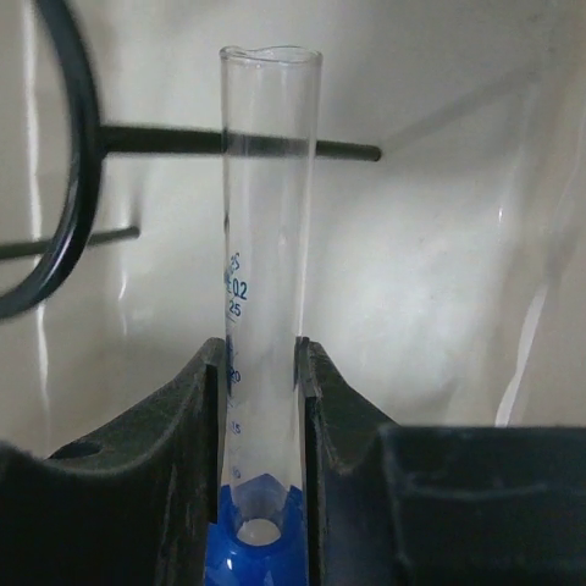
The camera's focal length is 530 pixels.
[INFO] range to the tube from gripper tips (metres): 0.074
